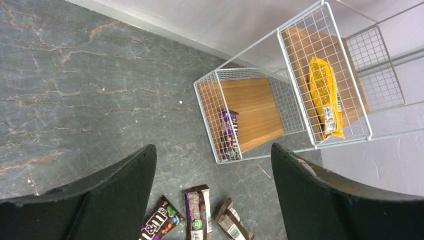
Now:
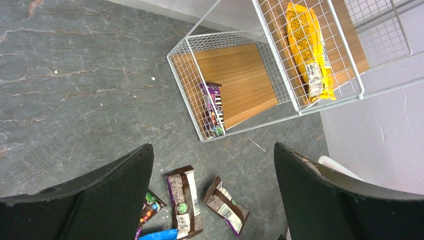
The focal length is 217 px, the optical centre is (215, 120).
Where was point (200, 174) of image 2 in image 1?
[213, 193]
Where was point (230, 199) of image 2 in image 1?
[239, 220]
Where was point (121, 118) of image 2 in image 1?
[152, 135]
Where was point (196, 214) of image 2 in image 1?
[208, 231]
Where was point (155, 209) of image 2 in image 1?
[175, 222]
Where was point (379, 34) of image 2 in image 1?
[378, 81]
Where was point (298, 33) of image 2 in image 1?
[319, 82]
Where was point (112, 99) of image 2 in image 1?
[146, 117]
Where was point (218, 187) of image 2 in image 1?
[229, 208]
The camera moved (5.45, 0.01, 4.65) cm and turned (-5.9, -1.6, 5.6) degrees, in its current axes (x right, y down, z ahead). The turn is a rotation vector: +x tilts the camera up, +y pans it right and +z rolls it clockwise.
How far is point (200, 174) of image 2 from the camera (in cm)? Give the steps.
Same point in image 1: (213, 193)
Lens distortion: small
Corrected for the turn = (213, 193) rotated by (5.9, 1.6, -5.6) degrees = (225, 169)
Parallax in x = 225 - 200 = 25 px
Pixels from centre = 225 - 215 = 10 px
Depth = (focal length * move right - pixels from centre * move ahead) / parallax = (217 * 5.45 - 10 * 4.65) / 25 = (1182.65 - 46.5) / 25 = 1136.15 / 25 = 45.4 cm
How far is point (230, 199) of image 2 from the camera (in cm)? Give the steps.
Same point in image 1: (239, 220)
Lens distortion: small
Corrected for the turn = (239, 220) rotated by (5.9, 1.6, -5.6) degrees = (252, 191)
Parallax in x = 252 - 230 = 22 px
Pixels from centre = 252 - 215 = 37 px
Depth = (focal length * move right - pixels from centre * move ahead) / parallax = (217 * 5.45 - 37 * 4.65) / 22 = (1182.65 - 172.05) / 22 = 1010.6 / 22 = 45.9 cm
